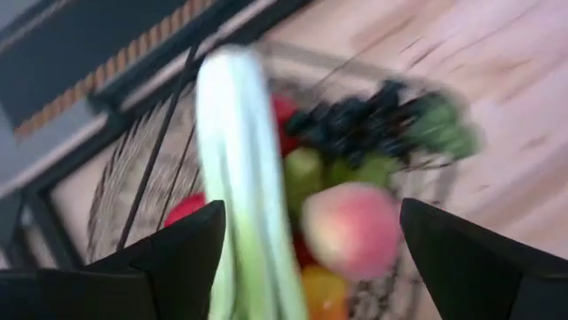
The gap between the jaw tips and the long green-white leek at (236, 169) is about 11.0 centimetres.
